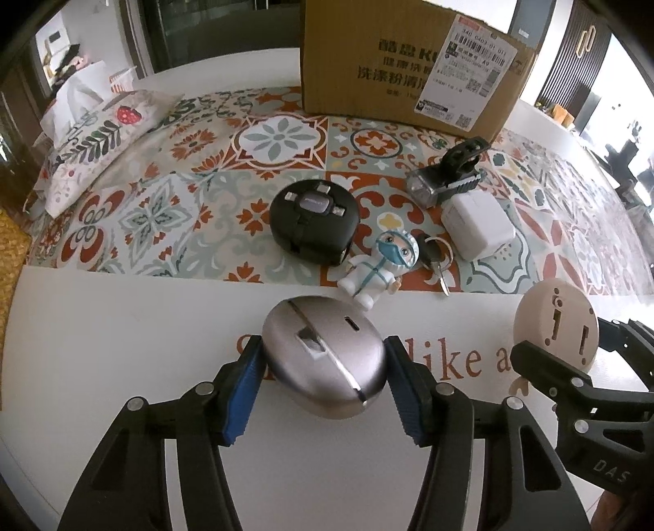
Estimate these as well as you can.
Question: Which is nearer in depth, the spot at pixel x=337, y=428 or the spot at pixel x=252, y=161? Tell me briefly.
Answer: The spot at pixel x=337, y=428 is in front.

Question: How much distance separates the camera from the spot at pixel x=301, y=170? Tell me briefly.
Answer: It's roughly 188 mm from the lens.

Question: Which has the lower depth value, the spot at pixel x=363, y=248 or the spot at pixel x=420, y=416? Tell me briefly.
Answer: Closer: the spot at pixel x=420, y=416

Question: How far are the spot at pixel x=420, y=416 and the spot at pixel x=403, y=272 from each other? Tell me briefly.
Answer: Looks like 86 mm.

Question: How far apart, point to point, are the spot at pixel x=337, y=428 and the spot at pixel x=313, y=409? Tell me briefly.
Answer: The distance is about 34 mm.

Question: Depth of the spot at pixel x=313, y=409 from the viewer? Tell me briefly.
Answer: Roughly 93 mm.

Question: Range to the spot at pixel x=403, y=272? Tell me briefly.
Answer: Its depth is about 136 mm.

